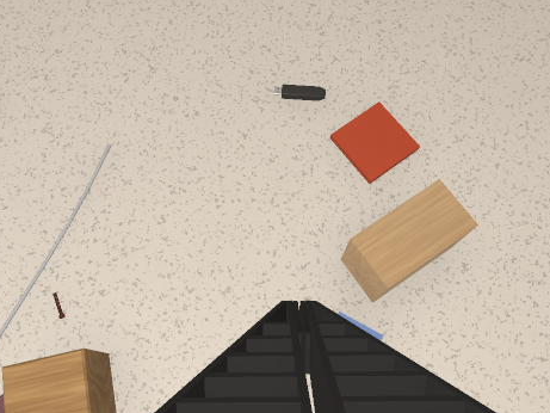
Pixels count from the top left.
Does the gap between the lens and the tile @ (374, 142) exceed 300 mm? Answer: yes
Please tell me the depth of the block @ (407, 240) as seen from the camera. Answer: 356 mm
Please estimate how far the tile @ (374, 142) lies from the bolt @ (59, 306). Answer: 295 mm
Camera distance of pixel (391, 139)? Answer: 443 mm
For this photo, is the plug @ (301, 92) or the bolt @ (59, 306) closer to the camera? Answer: the bolt
